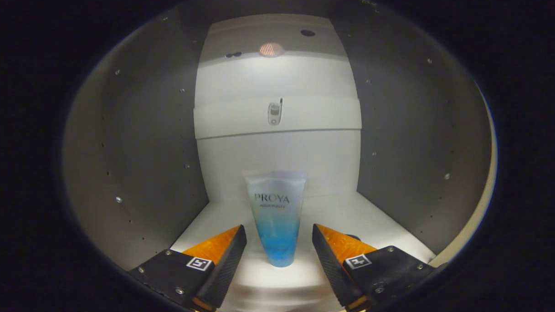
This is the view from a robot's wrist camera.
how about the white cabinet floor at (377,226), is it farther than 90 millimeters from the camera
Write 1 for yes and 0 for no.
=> 1
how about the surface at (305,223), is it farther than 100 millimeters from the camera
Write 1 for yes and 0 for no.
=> 1
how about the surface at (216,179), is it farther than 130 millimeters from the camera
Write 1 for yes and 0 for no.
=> 1
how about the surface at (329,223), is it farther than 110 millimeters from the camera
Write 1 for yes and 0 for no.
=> 1
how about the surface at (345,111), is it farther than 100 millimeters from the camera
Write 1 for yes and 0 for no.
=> 1
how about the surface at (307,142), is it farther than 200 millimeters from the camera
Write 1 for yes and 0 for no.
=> 1
